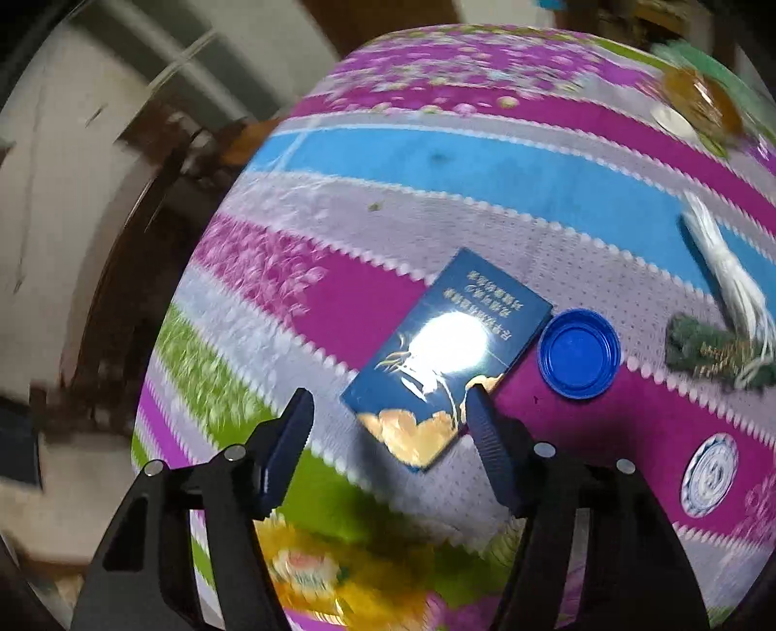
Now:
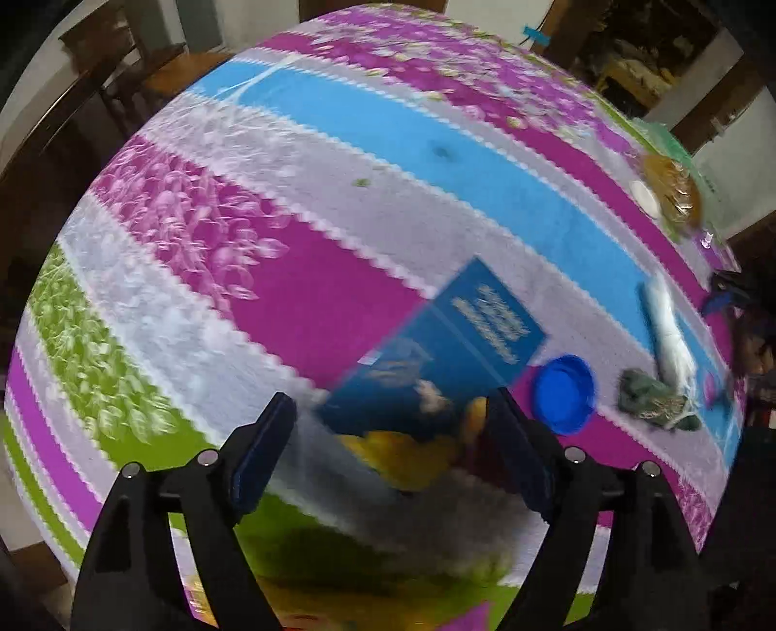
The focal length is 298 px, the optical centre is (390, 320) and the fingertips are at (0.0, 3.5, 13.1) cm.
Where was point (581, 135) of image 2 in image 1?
[583, 84]
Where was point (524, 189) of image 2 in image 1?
[518, 161]
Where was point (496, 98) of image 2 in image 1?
[487, 86]
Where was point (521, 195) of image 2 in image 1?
[515, 168]
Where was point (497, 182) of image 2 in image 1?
[489, 165]
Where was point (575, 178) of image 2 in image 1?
[580, 130]
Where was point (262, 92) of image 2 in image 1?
[297, 157]
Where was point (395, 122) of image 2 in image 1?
[396, 147]
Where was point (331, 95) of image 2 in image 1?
[347, 142]
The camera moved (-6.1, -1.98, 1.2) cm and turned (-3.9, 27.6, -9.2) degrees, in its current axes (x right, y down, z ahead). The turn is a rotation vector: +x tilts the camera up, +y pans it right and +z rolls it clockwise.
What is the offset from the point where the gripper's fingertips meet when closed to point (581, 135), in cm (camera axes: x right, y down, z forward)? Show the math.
In image 1: (583, 84)
Lens distortion: too large to triangulate
Estimated depth ≈ 17.6 cm
Right of the camera ≈ 16.2 cm
Down from the camera ≈ -15.7 cm
From the fingertips = (right, down, depth) − fingertips = (16.2, -15.7, 17.6) − (0.0, 3.5, 13.1) = (16.2, -19.2, 4.5) cm
Between the fingers? no
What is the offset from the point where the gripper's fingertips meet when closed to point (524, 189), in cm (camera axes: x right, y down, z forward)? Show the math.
In image 1: (518, 161)
Lens distortion: large, but it mostly cancels out here
Without the rotation = (518, 161) rotated by (3.9, -27.6, 9.2) degrees = (393, 161)
Parallax in x = 393 − 524 = -131 px
Pixels from centre = 393 − 390 = 3 px
Depth = (focal length × move right − pixels from centre × move ahead) / parallax = (298 × (-6.1) − 3 × 1.2) / (-131) = (-1817.8 − 3.6) / (-131) = -1821.4 / (-131) = 13.9 cm
Right of the camera ≈ 7.3 cm
Down from the camera ≈ -7.1 cm
From the fingertips = (right, down, depth) − fingertips = (7.3, -7.1, 13.9) − (0.0, 3.5, 13.1) = (7.3, -10.6, 0.8) cm
Between the fingers? no
